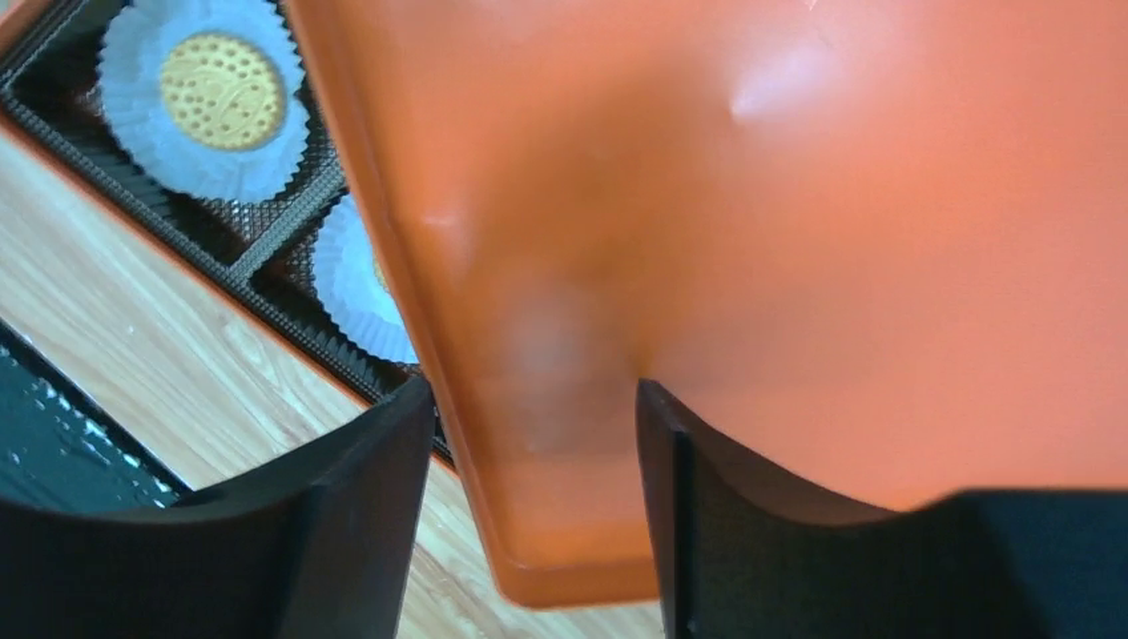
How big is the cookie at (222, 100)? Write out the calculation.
Actual size ≈ 4.7 cm
Edge pixels: (222, 35), (222, 149)
Size in pixels = 149 - 35 = 114 px
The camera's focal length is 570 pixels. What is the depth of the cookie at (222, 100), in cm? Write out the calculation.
Distance = focal length × actual size / size in pixels = 570 × 4.7 / 114 = 23.5 cm
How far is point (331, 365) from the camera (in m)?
0.259
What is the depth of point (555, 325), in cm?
15.0
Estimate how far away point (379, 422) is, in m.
0.109
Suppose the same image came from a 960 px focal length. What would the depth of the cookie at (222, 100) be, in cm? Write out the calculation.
Distance = focal length × actual size / size in pixels = 960 × 4.7 / 114 = 39.6 cm
